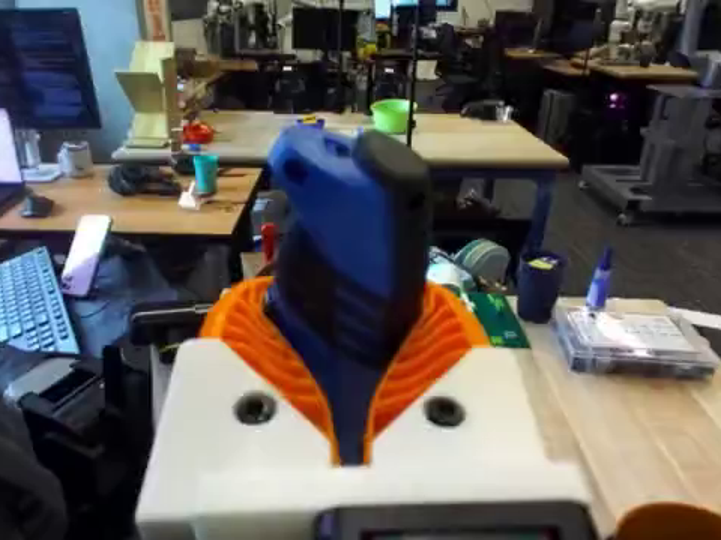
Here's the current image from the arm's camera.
1. Find the real distance, not the image one, between the point at (9, 314) and the point at (122, 264).
About 0.7 ft, straight-line.
2. Can you tell how far the point at (529, 113) is from the camera?
16.6 ft from the camera.
3. Along the viewing direction, how far away is the point at (39, 216)?
It's about 4.9 ft away.
4. i need the depth for the point at (229, 216)
It's roughly 5.1 ft from the lens.
5. What distance is the point at (122, 264) from the camera at?
It's roughly 3.3 ft from the lens.
6. Of the point at (633, 237) and the point at (9, 314), which lies nearer to the camera?
Going with the point at (9, 314).
7. Let me know whether the point at (667, 30) is farther from the camera than 29 ft.
no
